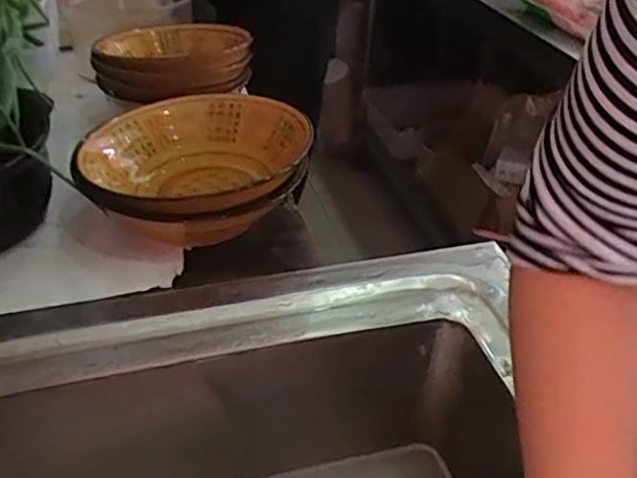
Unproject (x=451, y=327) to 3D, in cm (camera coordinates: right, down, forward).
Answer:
(10.7, 7.1, 51.0)

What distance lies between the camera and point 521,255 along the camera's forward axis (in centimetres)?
34.7

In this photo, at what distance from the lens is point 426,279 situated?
53.7 cm

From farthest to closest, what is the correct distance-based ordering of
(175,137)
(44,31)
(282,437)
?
(44,31) > (175,137) > (282,437)

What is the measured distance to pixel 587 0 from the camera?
3.302 feet

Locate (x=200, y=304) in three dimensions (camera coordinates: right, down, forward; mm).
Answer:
(-92, 51, 492)

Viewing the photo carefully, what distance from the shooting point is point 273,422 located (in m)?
0.54

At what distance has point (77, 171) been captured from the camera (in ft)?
1.68

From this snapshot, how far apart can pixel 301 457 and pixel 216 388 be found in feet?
0.45

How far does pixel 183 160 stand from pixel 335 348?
9.62 inches

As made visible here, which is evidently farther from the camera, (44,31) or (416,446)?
(44,31)

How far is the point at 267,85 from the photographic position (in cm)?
113.0

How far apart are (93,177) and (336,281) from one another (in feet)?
0.70

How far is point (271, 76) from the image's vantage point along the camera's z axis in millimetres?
1116

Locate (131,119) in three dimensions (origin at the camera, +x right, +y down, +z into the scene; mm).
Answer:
(-173, -111, 588)

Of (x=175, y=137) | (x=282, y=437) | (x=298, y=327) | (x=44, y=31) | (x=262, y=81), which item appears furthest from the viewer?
(x=262, y=81)

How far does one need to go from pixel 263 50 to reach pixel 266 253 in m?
0.57

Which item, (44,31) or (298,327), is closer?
(298,327)

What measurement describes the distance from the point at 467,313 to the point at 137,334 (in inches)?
10.21

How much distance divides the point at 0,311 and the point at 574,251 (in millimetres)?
409

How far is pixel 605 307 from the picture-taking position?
0.32m

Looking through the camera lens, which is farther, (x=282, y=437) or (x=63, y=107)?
(x=63, y=107)

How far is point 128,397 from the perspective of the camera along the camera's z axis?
46.6cm
